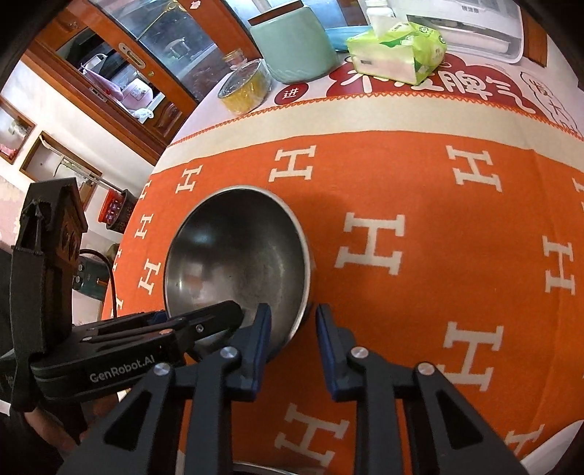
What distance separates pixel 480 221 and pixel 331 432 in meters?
0.183

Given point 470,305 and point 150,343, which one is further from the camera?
point 470,305

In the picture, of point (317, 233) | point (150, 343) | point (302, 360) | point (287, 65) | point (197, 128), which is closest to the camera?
point (150, 343)

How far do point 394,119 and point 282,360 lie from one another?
24.2cm

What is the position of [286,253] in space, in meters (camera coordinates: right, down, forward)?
(-0.004, 0.001, 0.146)

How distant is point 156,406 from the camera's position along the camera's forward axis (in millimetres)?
45

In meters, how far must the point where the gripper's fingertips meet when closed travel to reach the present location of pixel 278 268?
0.035

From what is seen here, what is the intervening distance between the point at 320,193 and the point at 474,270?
0.448 feet

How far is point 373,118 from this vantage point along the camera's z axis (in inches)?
7.52

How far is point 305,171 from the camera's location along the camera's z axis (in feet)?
0.655

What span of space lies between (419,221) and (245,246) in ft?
0.420

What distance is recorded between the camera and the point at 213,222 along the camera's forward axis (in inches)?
6.03

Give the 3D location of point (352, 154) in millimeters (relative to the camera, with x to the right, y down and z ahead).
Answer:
(54, -88, 185)

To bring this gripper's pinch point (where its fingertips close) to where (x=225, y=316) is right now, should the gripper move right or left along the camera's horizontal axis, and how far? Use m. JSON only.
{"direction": "left", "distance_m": 0.046}

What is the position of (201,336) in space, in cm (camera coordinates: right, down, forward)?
(-5.5, 5.1, 12.0)

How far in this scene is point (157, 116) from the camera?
0.911 metres

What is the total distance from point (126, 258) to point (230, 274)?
27.7cm

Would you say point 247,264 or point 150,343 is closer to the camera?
point 150,343

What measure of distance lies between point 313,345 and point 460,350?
0.331ft

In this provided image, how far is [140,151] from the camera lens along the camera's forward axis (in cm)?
88.1

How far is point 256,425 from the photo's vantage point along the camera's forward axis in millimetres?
134

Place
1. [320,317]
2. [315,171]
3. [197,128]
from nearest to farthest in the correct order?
[320,317], [315,171], [197,128]

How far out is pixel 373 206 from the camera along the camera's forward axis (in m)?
0.160

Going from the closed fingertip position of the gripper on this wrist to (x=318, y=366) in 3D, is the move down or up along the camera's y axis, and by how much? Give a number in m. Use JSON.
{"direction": "down", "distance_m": 0.041}

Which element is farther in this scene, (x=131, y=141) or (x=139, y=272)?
(x=131, y=141)

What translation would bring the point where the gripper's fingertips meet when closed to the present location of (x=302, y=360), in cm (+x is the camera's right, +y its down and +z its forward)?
(0.5, 3.9, 1.3)

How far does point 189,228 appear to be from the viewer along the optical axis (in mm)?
150
